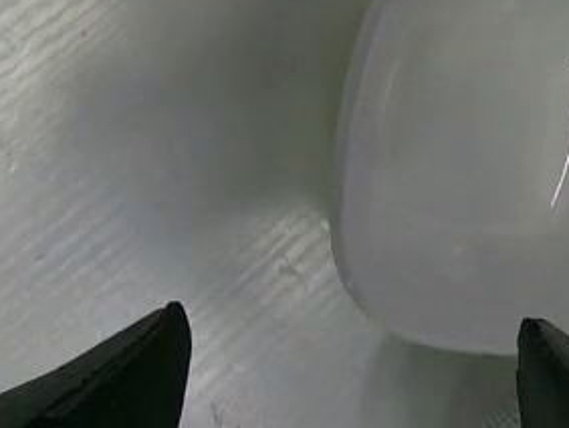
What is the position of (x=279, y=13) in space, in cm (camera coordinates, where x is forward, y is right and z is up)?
(21.1, -0.1, 5.3)

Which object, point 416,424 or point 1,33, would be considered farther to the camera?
point 416,424

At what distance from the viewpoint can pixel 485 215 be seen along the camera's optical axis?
0.768ft

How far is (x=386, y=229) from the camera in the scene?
23.1 cm

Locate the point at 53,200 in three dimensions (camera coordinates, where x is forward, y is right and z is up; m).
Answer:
(0.216, -0.060, 0.003)

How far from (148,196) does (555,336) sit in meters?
0.126

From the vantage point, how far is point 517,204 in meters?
0.235

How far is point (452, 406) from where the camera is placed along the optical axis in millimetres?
251

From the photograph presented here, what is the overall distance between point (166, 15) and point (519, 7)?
9.7 cm

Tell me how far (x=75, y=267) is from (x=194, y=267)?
0.032 m

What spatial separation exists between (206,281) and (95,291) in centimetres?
3.0

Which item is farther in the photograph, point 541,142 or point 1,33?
point 541,142

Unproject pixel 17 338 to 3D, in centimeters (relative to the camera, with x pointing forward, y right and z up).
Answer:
(22.5, -7.2, -3.4)

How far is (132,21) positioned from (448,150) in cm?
9.3

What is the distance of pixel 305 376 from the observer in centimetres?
24.0

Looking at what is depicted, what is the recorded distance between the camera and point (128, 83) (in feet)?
0.691

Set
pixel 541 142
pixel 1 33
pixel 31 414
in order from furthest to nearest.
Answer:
pixel 541 142 > pixel 1 33 > pixel 31 414

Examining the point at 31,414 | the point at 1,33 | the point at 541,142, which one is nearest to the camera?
the point at 31,414

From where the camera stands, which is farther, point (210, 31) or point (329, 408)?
point (329, 408)

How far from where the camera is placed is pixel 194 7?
0.208 m

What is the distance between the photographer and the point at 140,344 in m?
0.127

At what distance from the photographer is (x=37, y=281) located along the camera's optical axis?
8.70 inches

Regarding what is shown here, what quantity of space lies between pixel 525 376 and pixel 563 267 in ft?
0.394
